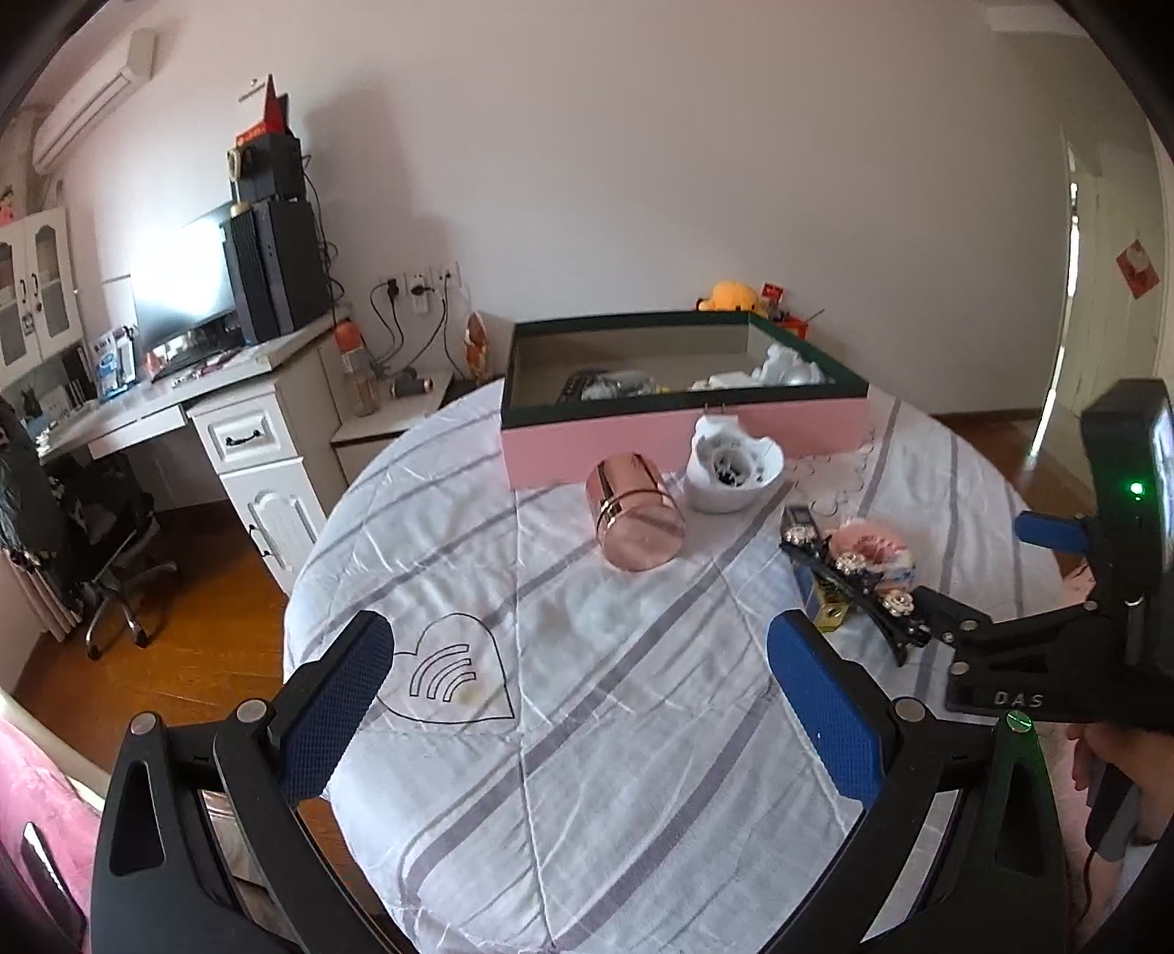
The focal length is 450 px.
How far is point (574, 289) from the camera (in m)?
1.299
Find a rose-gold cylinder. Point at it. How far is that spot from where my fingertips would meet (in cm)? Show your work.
Where the fingertips would meet: pixel (575, 601), depth ~ 13.1 cm
Rose-gold cylinder: pixel (637, 518), depth ~ 22.0 cm
Ahead = object depth - fingertip depth = 22.0 - 13.1 = 8.9 cm
Right of the fingertips ~ 3.0 cm
Down from the fingertips ~ -1.8 cm
Total distance = sqrt(ahead**2 + right**2 + down**2) = sqrt(8.9**2 + 3.0**2 + (-1.8)**2) = 9.6 cm
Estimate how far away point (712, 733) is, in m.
0.150
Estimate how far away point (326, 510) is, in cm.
101.9
